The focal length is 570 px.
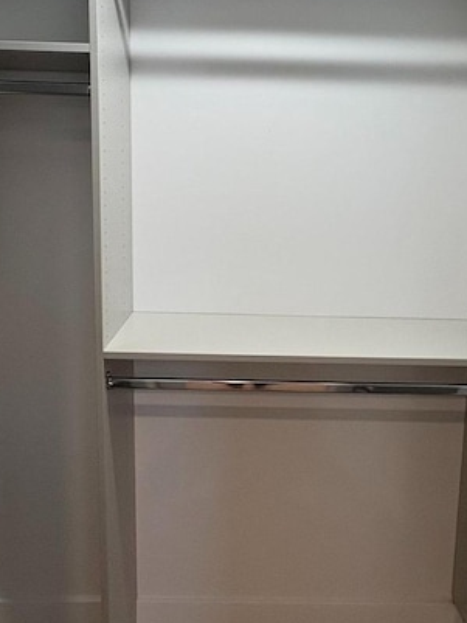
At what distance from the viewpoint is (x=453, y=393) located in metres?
1.66

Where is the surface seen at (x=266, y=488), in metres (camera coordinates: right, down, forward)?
(0.12, 0.58, 2.02)

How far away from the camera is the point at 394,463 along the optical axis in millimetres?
1977

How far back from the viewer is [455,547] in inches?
80.3

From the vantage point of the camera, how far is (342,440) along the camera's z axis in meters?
1.97

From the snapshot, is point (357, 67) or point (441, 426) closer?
point (357, 67)

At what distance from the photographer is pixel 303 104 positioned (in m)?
1.67

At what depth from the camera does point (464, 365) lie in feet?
5.05

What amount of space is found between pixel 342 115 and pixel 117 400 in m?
1.10

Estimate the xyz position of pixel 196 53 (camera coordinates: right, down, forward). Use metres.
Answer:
(-0.11, -0.79, 1.63)

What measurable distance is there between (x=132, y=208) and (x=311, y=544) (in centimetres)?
128

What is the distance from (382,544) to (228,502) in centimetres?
54

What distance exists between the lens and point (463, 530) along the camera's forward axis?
1.97 meters

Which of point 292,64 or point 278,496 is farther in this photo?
point 278,496

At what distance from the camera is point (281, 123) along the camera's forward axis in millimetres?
1688

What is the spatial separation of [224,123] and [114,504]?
3.83 feet

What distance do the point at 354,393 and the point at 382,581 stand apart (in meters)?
0.74

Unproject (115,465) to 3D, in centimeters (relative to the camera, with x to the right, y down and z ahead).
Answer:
(-34, 43, 175)

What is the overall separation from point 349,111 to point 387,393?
87 cm

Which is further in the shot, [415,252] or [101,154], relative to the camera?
[415,252]

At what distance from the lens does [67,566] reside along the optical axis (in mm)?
2104
